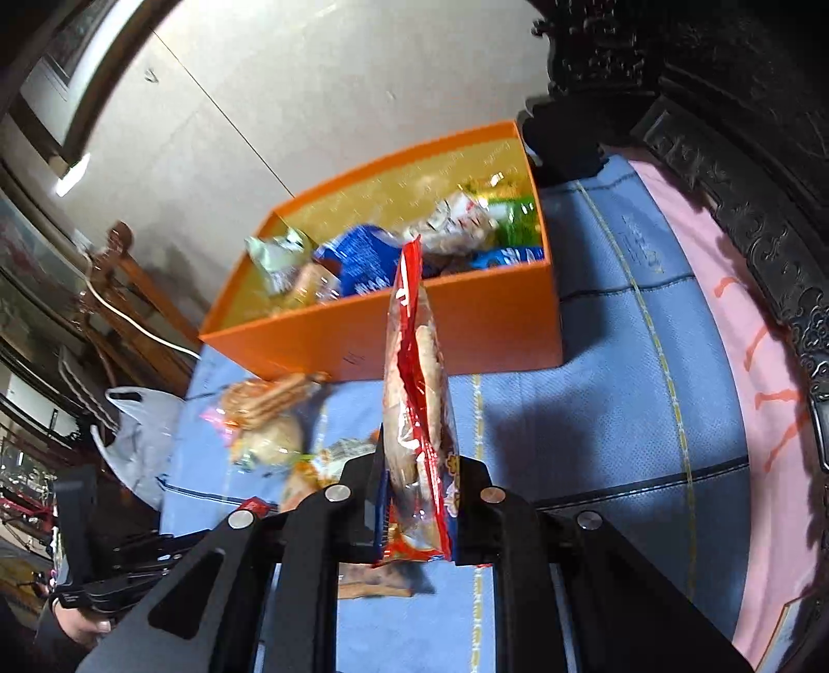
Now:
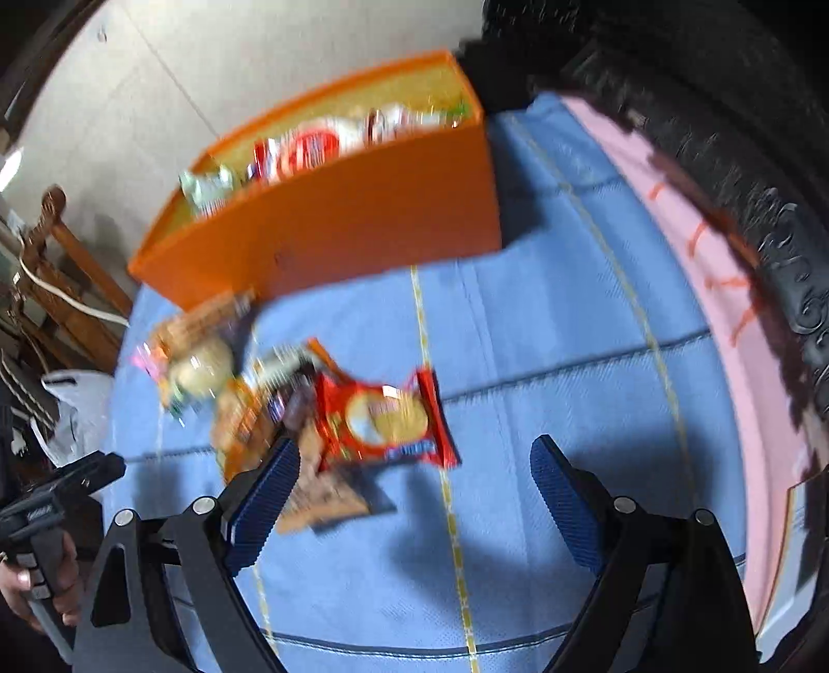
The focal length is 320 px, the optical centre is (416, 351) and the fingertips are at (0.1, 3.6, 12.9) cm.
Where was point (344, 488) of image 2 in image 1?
[392, 575]
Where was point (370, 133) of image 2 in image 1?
[437, 232]
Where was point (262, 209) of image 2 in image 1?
[331, 321]
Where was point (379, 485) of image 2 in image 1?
[423, 569]
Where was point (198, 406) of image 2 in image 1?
[268, 473]
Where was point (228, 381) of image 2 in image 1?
[297, 460]
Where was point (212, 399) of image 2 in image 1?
[282, 470]
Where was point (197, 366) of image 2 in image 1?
[268, 443]
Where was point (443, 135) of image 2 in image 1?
[510, 273]
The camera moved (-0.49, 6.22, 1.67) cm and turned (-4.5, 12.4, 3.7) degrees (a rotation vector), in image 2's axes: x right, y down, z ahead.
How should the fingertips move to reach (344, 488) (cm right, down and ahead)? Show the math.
Same point in image 1: (392, 575)
Lens distortion: too large to triangulate
Depth by eye ≈ 15.5 cm
Right of the camera ≈ -3.8 cm
Down from the camera ≈ 7.3 cm
From the fingertips = (right, down, depth) − fingertips = (-3.8, 7.3, 15.5) − (0.1, 3.6, 12.9) = (-3.9, 3.7, 2.6) cm
Would the fingertips close on that exact spot? no
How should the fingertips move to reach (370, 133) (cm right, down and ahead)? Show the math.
Same point in image 1: (437, 232)
Lens distortion: too large to triangulate
Depth by eye ≈ 19.0 cm
Right of the camera ≈ -3.4 cm
Down from the camera ≈ -15.8 cm
From the fingertips = (right, down, depth) − fingertips = (-3.4, -15.8, 19.0) − (0.1, 3.6, 12.9) = (-3.5, -19.4, 6.1) cm
Would the fingertips close on that exact spot? no
